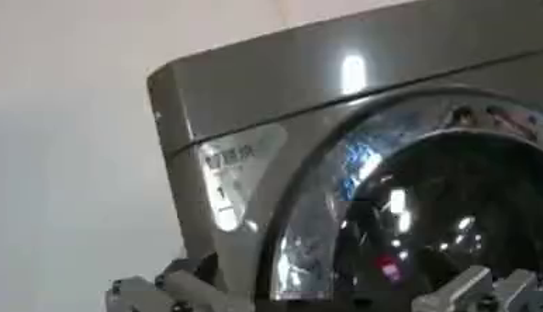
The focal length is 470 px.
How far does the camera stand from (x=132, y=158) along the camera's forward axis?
1442mm

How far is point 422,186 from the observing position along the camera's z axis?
645 mm

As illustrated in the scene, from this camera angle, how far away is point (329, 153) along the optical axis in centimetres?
60.1

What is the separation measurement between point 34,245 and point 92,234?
0.498 ft

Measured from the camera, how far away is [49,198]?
137.8 centimetres

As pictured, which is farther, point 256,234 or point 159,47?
point 159,47

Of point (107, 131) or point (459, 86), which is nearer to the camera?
point (459, 86)

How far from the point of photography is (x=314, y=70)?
26.34 inches

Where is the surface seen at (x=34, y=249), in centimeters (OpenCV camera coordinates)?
(-65.2, 25.8, 132.5)

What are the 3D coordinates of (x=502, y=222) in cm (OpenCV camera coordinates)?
(33.2, 9.6, 64.4)

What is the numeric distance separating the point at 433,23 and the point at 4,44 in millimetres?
1396

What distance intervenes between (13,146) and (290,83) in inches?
43.32

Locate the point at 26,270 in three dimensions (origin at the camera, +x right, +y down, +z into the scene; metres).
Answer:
(-0.664, 0.311, 1.305)

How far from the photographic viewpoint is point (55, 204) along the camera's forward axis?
54.05 inches

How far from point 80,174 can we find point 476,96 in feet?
3.79

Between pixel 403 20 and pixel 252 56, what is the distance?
0.24 metres

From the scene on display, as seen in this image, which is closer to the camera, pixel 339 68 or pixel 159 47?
pixel 339 68

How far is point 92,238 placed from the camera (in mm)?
1350

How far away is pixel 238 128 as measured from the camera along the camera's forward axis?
0.64 metres

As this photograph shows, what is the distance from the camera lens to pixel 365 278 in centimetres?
61.2

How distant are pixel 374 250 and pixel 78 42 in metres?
1.32
